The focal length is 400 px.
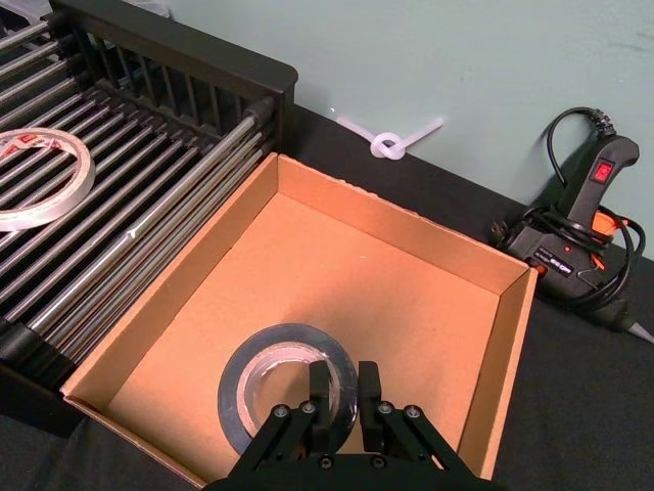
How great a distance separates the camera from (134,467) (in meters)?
0.21

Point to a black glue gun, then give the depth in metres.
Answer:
[577, 247], 0.269 metres

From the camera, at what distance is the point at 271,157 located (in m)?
0.29

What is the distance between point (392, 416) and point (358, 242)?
17.2 cm

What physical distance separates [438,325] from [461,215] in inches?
4.16

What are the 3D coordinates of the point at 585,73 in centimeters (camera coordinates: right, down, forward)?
(16.2, -11.3, 25.3)

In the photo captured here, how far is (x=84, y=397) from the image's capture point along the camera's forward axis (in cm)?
20.4

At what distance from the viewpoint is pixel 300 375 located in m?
0.24

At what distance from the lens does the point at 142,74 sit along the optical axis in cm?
34.7

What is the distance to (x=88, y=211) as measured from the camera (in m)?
0.30

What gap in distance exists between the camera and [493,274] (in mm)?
280

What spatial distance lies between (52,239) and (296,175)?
17.9 cm

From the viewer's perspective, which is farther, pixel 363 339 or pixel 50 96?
pixel 50 96

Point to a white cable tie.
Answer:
[388, 141]

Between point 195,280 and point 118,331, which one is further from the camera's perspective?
point 195,280

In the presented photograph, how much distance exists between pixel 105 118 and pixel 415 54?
272mm

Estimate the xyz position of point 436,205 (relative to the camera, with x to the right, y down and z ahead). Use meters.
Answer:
(0.090, -0.039, 0.337)

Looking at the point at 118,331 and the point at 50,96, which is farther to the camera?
the point at 50,96

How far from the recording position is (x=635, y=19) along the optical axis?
224 millimetres
